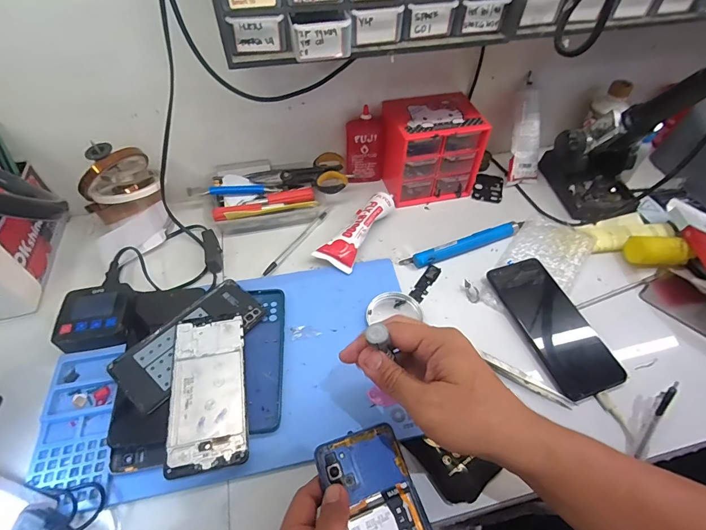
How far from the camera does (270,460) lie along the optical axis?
341 millimetres

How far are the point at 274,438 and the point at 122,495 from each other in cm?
13.4

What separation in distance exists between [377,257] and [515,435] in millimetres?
299

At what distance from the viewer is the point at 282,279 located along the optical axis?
0.46m

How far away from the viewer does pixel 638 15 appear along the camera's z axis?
42.4cm

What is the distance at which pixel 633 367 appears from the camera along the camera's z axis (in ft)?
1.33

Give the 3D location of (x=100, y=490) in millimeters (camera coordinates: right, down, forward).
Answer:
(-218, 195, 321)

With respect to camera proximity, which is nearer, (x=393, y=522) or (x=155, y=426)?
(x=393, y=522)

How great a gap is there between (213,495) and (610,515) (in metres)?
0.31

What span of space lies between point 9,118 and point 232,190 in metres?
0.27

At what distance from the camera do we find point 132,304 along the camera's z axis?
0.41m

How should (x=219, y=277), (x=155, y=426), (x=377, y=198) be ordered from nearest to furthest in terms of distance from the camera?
(x=155, y=426) < (x=219, y=277) < (x=377, y=198)

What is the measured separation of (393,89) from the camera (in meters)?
0.55

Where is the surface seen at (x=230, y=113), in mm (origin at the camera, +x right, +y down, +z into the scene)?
(-165, -204, 501)

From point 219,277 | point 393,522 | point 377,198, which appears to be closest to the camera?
point 393,522

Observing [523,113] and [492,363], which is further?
[523,113]

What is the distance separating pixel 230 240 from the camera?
52.5 centimetres

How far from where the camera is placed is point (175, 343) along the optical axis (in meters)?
0.39

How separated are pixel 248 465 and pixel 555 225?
0.48 m

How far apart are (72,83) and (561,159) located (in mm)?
667

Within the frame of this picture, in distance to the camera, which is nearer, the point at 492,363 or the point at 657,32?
the point at 492,363

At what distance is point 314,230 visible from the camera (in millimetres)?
520

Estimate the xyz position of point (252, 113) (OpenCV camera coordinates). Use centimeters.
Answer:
(-13.7, -20.7, 51.1)
